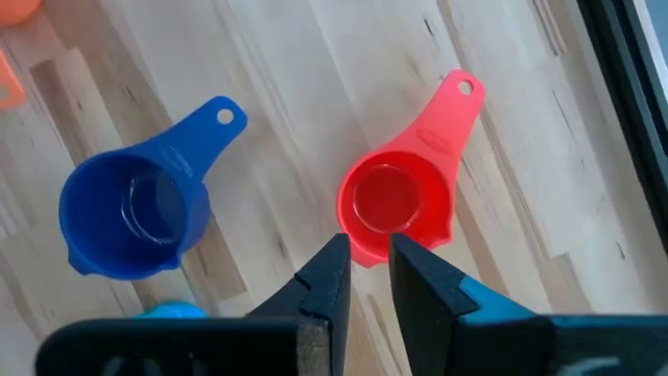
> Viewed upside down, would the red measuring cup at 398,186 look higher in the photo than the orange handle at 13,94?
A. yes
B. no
A
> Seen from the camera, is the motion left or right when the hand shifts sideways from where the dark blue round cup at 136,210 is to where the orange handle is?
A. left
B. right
A
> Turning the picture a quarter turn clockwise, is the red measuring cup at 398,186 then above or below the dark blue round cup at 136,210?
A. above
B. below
B
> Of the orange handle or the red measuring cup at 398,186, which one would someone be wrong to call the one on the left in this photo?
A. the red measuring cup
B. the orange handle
A
